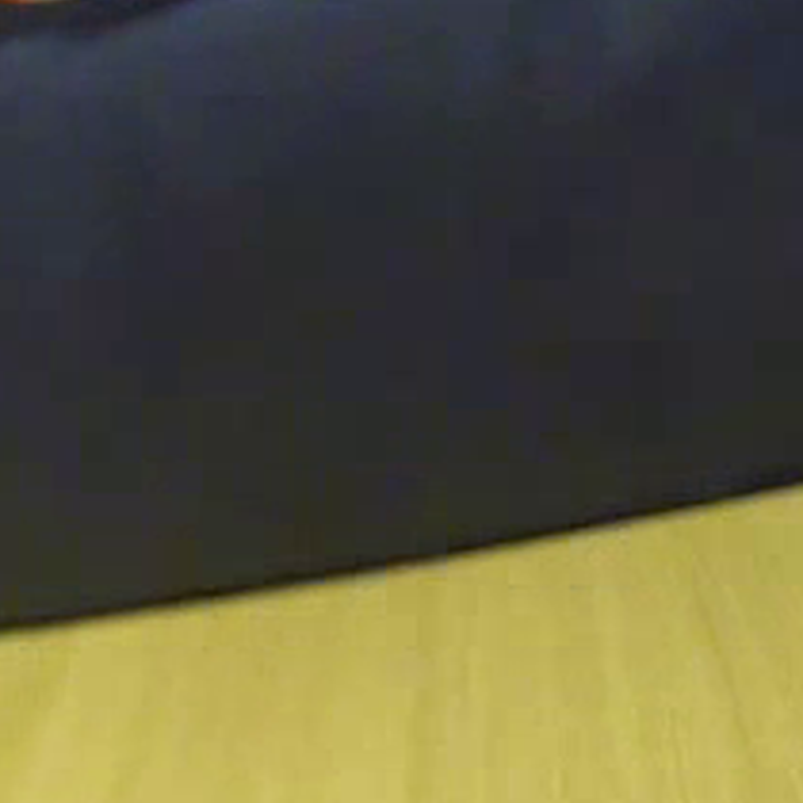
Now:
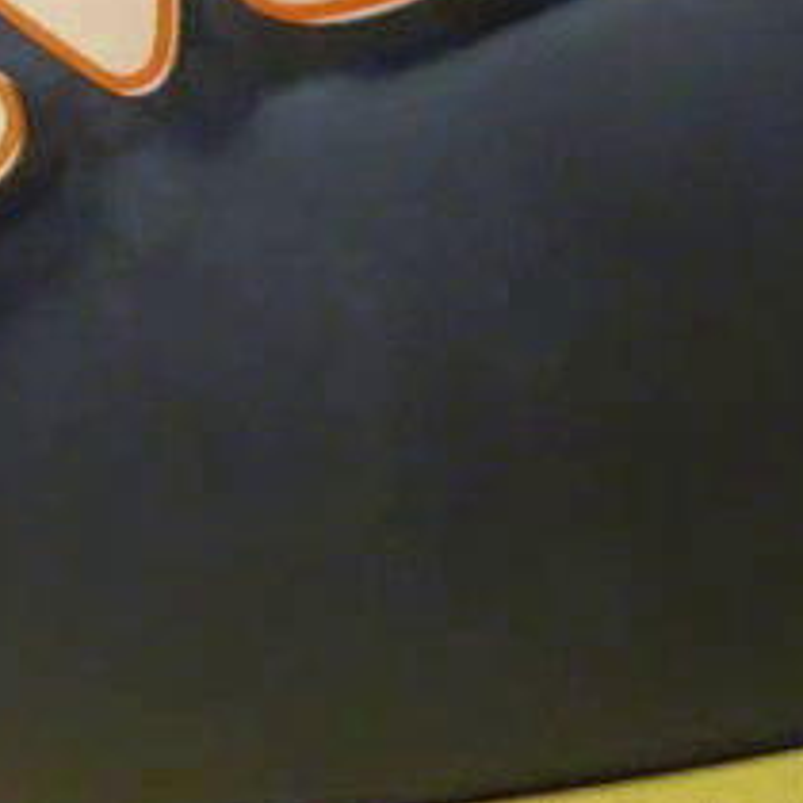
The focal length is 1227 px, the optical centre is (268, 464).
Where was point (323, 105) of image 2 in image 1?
[32, 61]
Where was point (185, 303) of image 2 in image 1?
out of view
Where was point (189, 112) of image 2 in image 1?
out of view
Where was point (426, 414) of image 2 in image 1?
[106, 315]
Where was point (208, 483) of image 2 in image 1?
out of view
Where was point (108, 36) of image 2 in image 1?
out of view
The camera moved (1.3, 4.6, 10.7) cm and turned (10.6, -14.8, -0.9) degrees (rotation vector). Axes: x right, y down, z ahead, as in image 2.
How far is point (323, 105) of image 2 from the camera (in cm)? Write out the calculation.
Match in image 1: (32, 61)
Lens distortion: too large to triangulate
Depth ≈ 42.0 cm
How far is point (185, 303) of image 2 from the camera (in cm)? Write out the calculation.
Match in image 1: out of view, so can't triangulate
Depth ≈ 46.0 cm
